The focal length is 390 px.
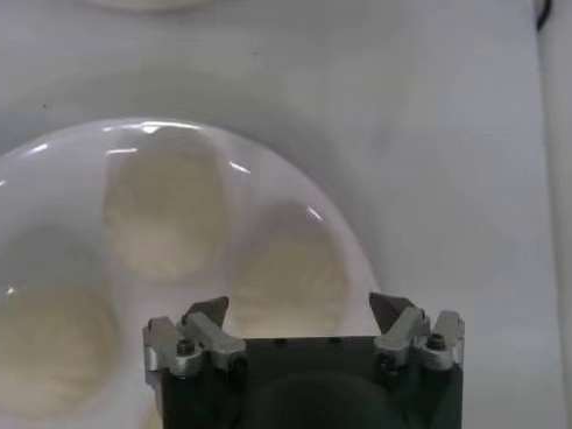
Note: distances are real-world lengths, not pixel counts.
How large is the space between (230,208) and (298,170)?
5.6 centimetres

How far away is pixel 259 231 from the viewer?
0.917 ft

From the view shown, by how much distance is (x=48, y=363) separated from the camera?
0.827 ft

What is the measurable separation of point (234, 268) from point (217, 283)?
0.016 m

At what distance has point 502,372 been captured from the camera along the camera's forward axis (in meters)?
0.306

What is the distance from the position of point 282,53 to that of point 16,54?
0.188m

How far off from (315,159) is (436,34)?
154 millimetres

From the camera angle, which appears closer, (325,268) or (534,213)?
(325,268)

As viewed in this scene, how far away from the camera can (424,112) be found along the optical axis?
1.042 feet

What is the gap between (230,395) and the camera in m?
0.125

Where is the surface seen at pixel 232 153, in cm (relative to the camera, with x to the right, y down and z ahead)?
(-3.8, -4.3, 27.5)

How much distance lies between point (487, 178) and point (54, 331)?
34.6 centimetres

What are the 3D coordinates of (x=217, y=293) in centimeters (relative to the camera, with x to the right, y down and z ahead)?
(-4.8, 5.6, 27.4)

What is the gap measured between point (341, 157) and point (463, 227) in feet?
0.380

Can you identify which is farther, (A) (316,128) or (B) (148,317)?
(A) (316,128)

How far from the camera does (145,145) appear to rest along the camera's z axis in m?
0.265

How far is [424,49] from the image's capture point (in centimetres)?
32.2

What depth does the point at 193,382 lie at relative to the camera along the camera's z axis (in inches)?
5.19

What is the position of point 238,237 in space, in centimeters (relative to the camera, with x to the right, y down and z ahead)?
(-3.4, 1.6, 27.8)

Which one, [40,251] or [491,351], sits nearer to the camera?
[40,251]

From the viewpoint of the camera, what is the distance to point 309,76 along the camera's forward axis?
0.304 m
